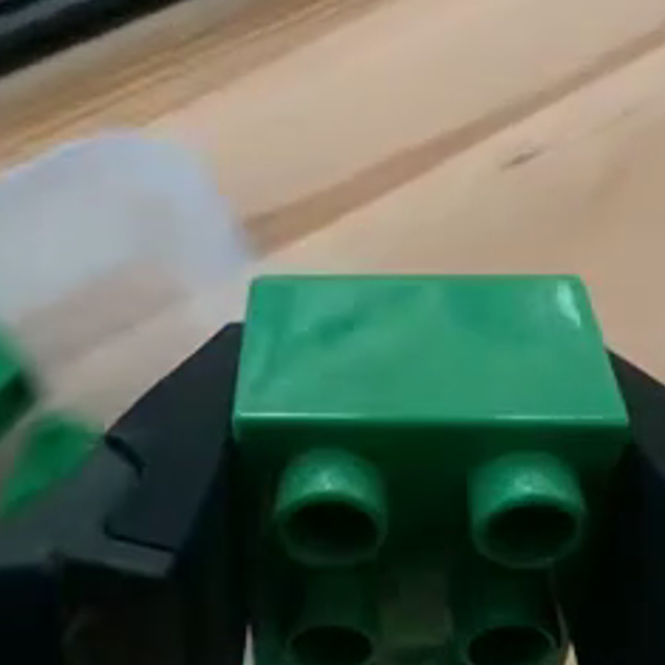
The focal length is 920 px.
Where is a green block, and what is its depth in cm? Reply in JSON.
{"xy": [431, 417], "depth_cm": 7.3}
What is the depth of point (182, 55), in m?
0.308
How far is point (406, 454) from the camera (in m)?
0.074
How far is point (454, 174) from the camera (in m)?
0.301
